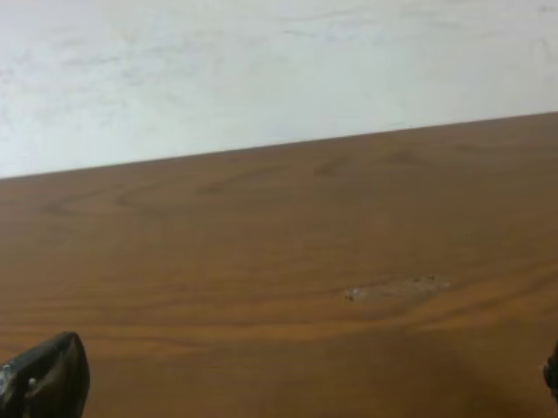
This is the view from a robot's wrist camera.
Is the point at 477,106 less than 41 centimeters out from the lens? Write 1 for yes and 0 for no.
0
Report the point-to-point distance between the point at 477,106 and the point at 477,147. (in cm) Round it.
Somewhere around 9 centimeters.
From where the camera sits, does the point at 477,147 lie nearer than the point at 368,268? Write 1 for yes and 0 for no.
0
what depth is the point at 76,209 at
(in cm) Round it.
Roughly 55 centimeters from the viewpoint.
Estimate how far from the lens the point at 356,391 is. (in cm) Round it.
Roughly 28 centimeters from the viewpoint.
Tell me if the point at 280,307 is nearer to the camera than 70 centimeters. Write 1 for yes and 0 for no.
1
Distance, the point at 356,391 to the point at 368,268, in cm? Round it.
Somewhere around 11 centimeters.
